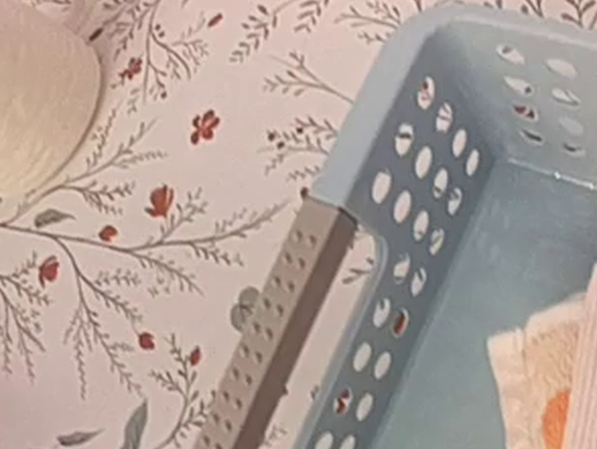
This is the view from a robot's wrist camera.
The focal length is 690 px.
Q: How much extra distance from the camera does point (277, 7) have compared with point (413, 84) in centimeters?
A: 14.6
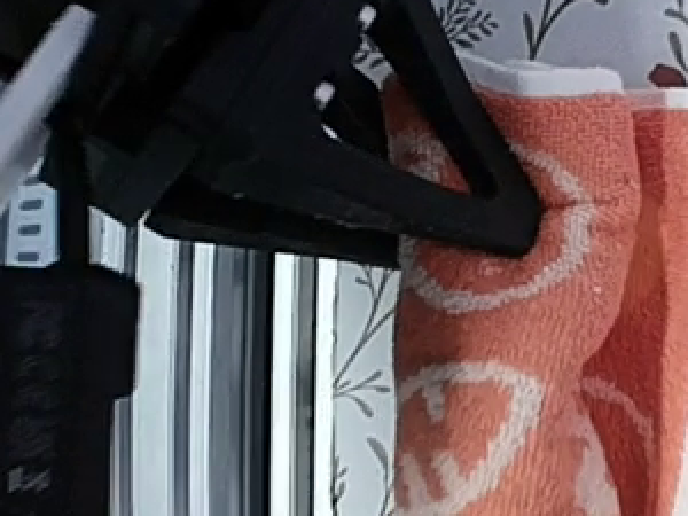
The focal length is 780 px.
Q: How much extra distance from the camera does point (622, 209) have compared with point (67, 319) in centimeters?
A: 4.8
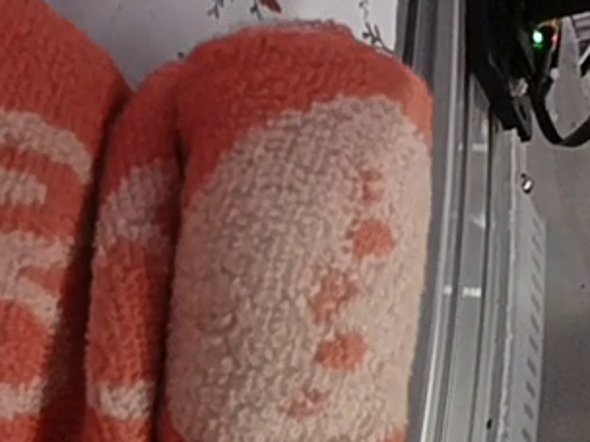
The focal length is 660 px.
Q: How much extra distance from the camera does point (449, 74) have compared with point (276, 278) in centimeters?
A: 18.2
